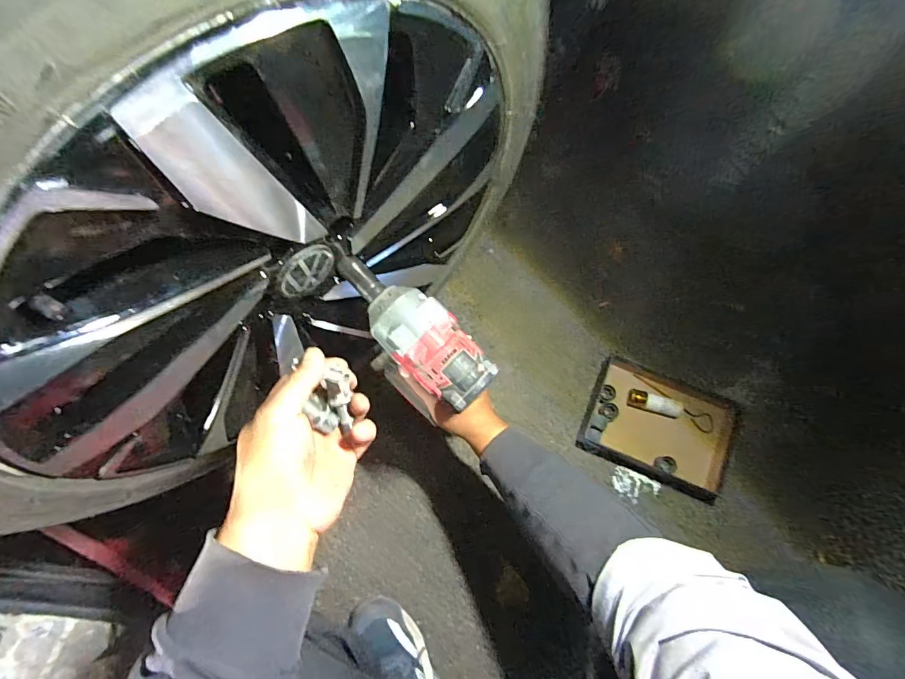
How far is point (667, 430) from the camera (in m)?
0.68
